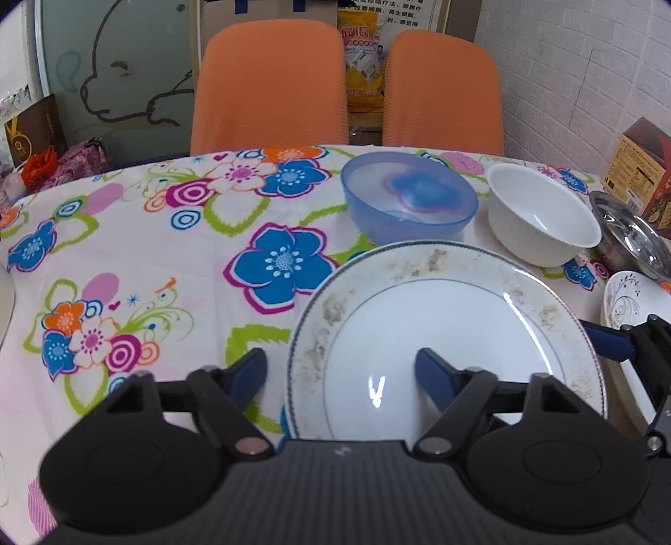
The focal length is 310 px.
The spot at (205, 316) — depth in meters? Round it. 0.17 m
The tabletop at (176, 268) — depth in meters? Round it. 0.20 m
The spot at (253, 434) — depth in meters? Round it. 0.06 m
The spot at (196, 147) — depth in meters? Round it. 0.64 m
The spot at (224, 281) — depth in meters? Round it. 0.19 m
The spot at (502, 55) — depth in meters? Round it. 0.80 m
the depth at the spot at (424, 92) in meters? Round it. 0.68 m
Tell me the distance between the tabletop at (176, 268) and the spot at (502, 55). Give it in meters. Round it. 1.21 m
